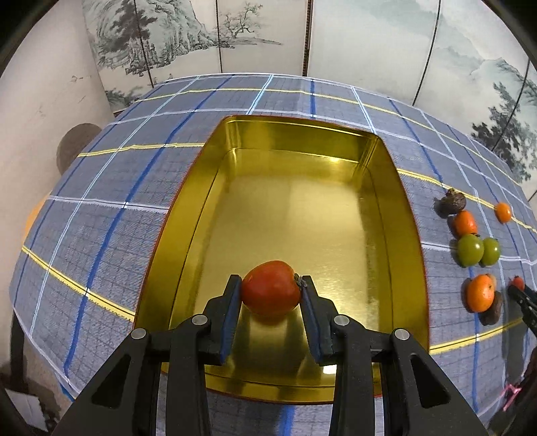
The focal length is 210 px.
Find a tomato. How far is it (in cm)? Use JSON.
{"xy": [269, 289], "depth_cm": 10.3}
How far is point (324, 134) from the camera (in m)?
0.205
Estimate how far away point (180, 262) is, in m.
0.149
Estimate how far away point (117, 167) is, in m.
0.234
